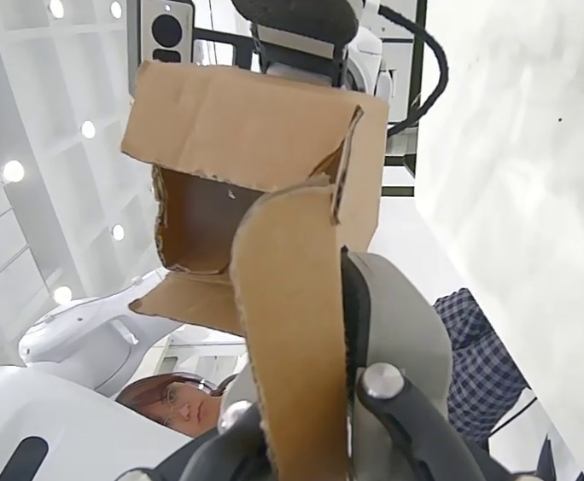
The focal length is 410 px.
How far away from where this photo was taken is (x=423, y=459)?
0.217 ft

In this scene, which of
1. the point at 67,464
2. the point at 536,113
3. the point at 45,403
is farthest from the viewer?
the point at 45,403

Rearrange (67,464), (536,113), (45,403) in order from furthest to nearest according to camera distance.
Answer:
1. (45,403)
2. (67,464)
3. (536,113)

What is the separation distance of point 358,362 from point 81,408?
411 mm

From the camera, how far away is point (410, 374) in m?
0.091

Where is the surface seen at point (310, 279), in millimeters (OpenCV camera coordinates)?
(3, 7, 83)

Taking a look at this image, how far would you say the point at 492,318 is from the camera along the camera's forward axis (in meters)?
0.423

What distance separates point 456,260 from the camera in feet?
1.734

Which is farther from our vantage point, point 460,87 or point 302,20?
point 460,87

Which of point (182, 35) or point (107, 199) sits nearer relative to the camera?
point (182, 35)

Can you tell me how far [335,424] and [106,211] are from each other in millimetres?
5902

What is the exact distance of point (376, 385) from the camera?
8.1 cm

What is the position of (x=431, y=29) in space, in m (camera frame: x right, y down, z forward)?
(0.197, -0.305, 0.576)

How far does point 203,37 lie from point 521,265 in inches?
12.42

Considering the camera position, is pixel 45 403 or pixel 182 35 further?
pixel 45 403

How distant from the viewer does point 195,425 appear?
89.5 centimetres

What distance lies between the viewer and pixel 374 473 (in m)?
0.084

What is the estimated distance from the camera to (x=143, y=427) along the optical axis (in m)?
0.428

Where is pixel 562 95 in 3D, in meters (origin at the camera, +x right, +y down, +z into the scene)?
(0.199, -0.111, 0.281)

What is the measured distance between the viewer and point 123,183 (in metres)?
5.912

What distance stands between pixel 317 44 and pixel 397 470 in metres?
0.174

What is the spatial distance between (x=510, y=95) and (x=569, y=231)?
0.153 meters

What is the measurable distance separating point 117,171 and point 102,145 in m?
0.390
